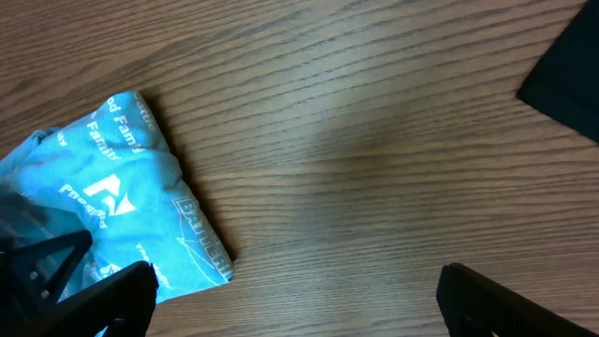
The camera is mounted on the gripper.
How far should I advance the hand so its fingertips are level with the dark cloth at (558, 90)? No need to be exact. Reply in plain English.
The forward distance from the fingertips along the tool axis to the dark cloth at (558, 90) is 0.15m.
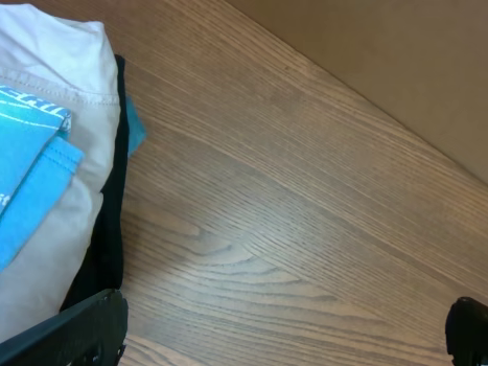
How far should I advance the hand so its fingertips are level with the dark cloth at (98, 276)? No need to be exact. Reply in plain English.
The forward distance from the fingertips along the tool axis to the dark cloth at (98, 276) is 0.15m.
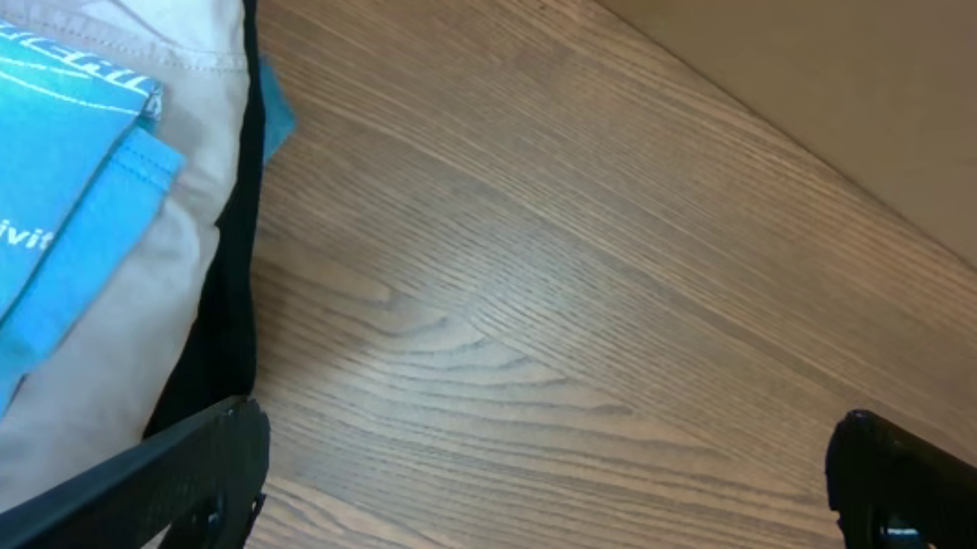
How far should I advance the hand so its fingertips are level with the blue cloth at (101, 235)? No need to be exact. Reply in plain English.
The forward distance from the fingertips along the tool axis to the blue cloth at (101, 235) is 0.11m.
